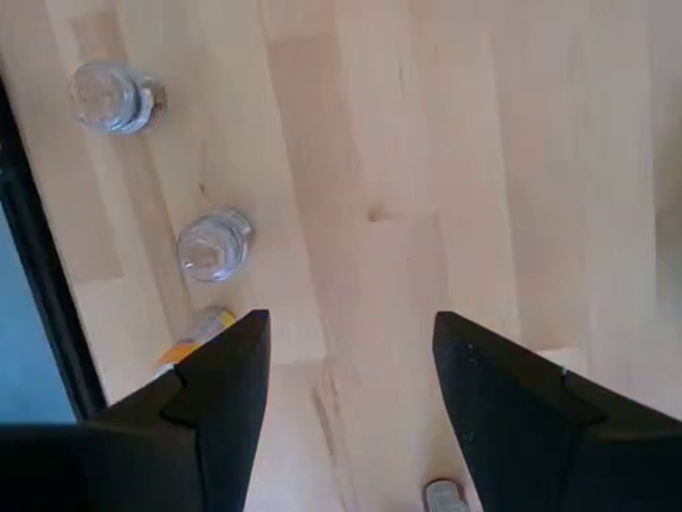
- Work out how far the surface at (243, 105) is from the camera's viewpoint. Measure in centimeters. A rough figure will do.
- 31 cm.
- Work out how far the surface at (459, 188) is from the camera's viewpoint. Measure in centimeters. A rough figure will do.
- 32 cm.
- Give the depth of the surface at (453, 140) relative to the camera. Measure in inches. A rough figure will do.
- 12 in.
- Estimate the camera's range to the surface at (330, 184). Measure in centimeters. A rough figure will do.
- 32 cm.
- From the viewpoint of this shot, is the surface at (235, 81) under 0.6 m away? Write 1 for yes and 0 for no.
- 1
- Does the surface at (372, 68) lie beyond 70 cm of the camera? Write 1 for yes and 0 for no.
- 0
